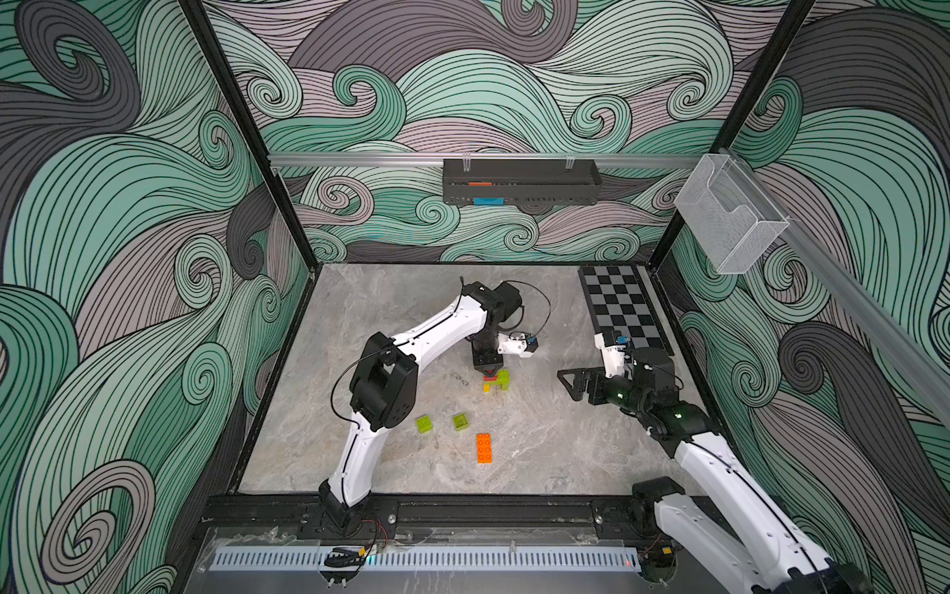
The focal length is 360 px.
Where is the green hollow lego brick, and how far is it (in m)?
(461, 421), 0.870 m
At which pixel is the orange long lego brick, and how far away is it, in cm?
(484, 444), 84.9 cm
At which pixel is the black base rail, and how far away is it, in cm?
(609, 518), 74.1 cm
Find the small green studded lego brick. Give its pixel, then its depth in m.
(424, 423), 0.868 m
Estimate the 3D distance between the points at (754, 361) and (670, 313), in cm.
33.1
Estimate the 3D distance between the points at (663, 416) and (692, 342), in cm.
62.7
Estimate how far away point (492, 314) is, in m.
0.667
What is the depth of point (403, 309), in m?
1.113
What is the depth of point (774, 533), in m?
0.429
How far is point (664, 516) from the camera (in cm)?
61.3
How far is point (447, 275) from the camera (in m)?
1.209
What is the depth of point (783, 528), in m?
0.432
